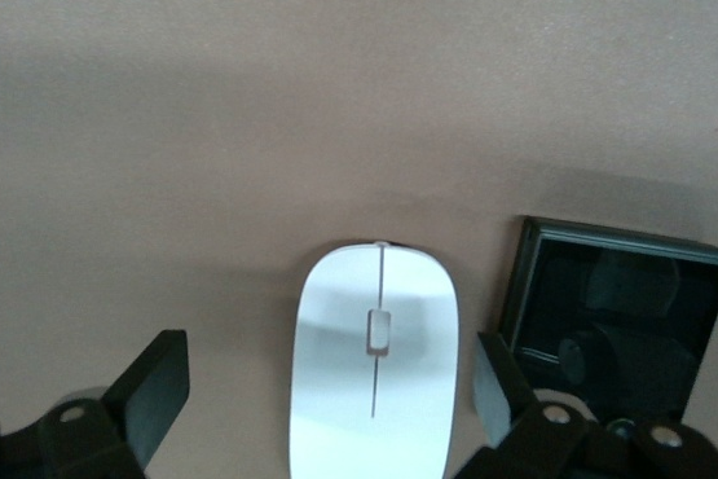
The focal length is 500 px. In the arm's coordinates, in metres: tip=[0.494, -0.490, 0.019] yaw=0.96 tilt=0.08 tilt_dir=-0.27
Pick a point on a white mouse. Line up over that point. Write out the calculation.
White mouse: pixel (375, 376)
Spot straight below the gripper: (331, 357)
Error right in the image: about 0.015 m
Error up in the image: about -0.007 m
Image right, in the arm's axes = (cos(yaw), sin(yaw)) = (cos(0.96), sin(0.96)) = (0.574, 0.819)
Image up, in the arm's axes = (-sin(yaw), cos(yaw)) = (-0.819, 0.574)
Move = error right * image right + error up * image up = 0.015 * (0.574, 0.819) + (-0.007) * (-0.819, 0.574) = (0.014, 0.008) m
New position = tip + move = (0.494, -0.490) + (0.014, 0.008) = (0.508, -0.482) m
Length of the move = sqrt(0.014^2 + 0.008^2) = 0.016 m
Already lined up (within 0.02 m)? 0.016 < 0.02, so yes
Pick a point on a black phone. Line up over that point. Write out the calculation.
Black phone: pixel (617, 313)
Spot straight below the gripper: (331, 357)
Error right in the image: about 0.100 m
Error up in the image: about 0.009 m
Image right, in the arm's axes = (cos(yaw), sin(yaw)) = (cos(0.96), sin(0.96)) = (0.574, 0.819)
Image up, in the arm's axes = (-sin(yaw), cos(yaw)) = (-0.819, 0.574)
Move = error right * image right + error up * image up = 0.100 * (0.574, 0.819) + 0.009 * (-0.819, 0.574) = (0.050, 0.087) m
New position = tip + move = (0.494, -0.490) + (0.050, 0.087) = (0.544, -0.403) m
Length of the move = sqrt(0.050^2 + 0.087^2) = 0.100 m
Already lined up (within 0.02 m)? 0.100 >= 0.02, so no
